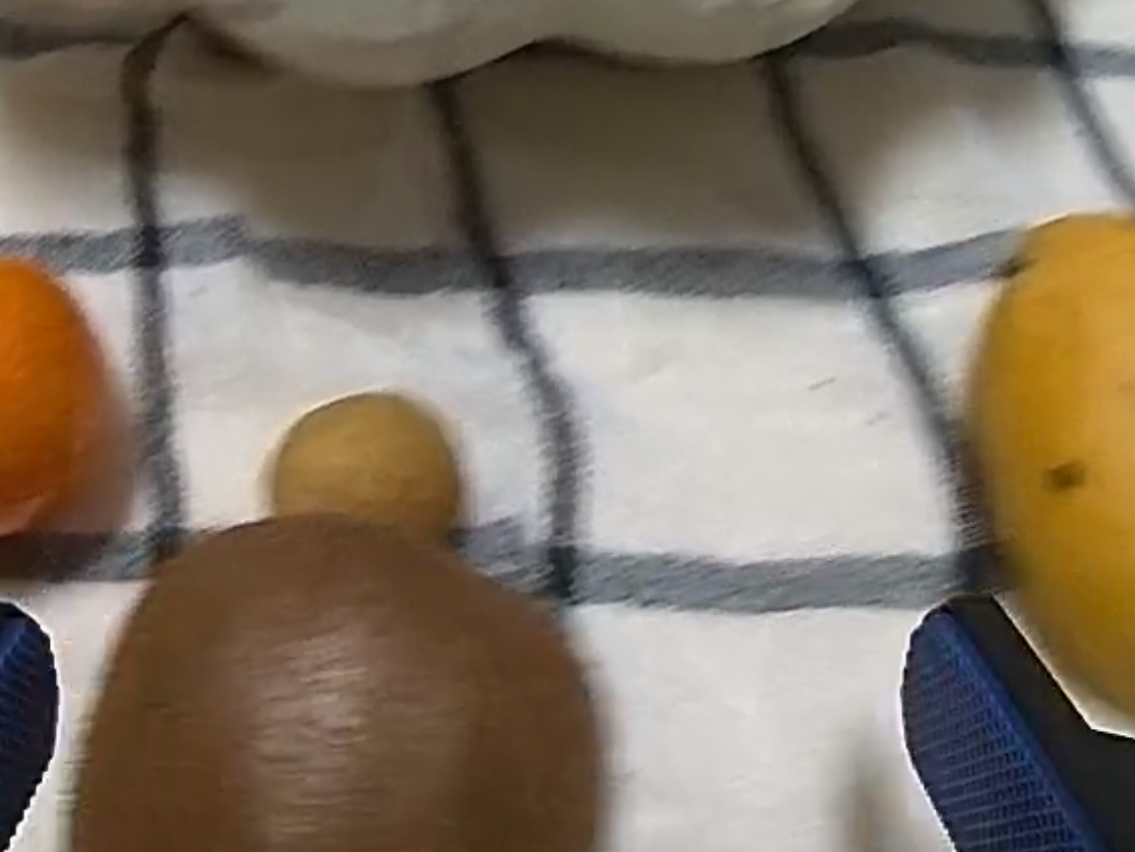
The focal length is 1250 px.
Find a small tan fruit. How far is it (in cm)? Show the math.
Pixel: (362, 453)
Endpoints: (278, 444), (461, 474)
Apparent size = sqrt((461 - 278)**2 + (474 - 444)**2) = 185 px
True size ~ 2.3 cm
Distance from the camera = focal length * true size / apparent size = 1250 * 2.3 / 185 = 15.5 cm
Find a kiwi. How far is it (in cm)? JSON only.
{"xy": [340, 770], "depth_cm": 10.6}
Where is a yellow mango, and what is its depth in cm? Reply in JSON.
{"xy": [1133, 398], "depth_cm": 14.4}
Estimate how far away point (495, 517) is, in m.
0.170
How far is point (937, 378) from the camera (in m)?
0.183
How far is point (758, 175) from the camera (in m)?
0.205
